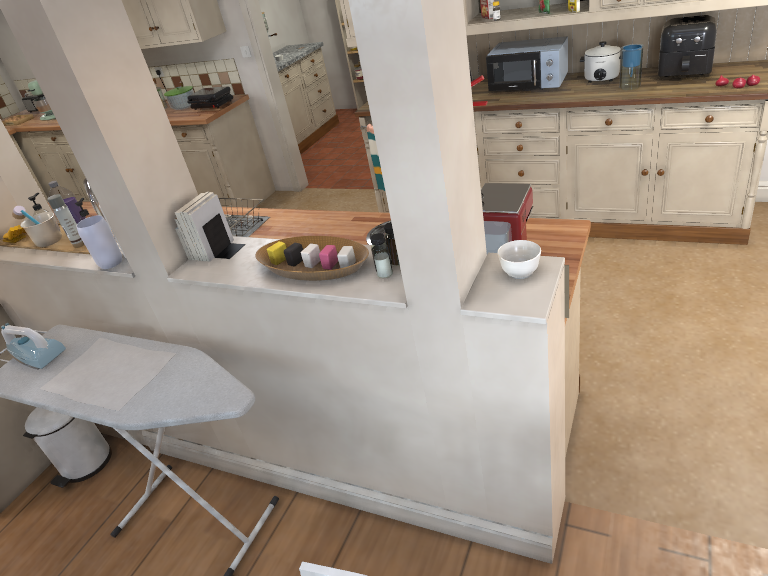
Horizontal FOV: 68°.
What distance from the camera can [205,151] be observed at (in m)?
4.73

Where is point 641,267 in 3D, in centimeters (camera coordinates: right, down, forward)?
(154.0, -12.3, 342.9)

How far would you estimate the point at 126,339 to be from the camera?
2179 millimetres

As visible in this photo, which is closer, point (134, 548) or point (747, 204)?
point (134, 548)

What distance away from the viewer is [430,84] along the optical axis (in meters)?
1.23

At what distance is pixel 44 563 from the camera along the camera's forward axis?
246.6cm

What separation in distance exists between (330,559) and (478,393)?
3.372 feet

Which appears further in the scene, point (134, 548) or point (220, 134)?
point (220, 134)

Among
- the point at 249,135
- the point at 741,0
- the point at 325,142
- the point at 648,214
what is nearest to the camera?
the point at 741,0

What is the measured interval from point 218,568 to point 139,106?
1.77m

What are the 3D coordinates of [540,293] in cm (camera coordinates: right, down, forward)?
(42.3, 1.5, 155.1)

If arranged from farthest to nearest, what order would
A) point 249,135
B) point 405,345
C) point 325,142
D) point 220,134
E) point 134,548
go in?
point 325,142
point 249,135
point 220,134
point 134,548
point 405,345

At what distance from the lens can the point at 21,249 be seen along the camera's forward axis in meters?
2.45

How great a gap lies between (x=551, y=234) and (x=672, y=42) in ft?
6.08

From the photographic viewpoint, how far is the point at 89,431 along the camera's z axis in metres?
2.78

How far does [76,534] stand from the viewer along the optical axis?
2.56m

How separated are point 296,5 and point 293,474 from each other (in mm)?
5814

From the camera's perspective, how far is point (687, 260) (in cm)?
340.5

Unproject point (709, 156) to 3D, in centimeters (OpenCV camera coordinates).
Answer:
(183.7, -74.2, 323.7)

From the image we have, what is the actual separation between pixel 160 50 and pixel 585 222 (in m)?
4.31

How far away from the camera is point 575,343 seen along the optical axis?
2.40 meters

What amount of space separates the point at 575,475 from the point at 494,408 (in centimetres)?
85.8

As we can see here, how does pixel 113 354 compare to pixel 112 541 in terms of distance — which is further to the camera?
pixel 112 541
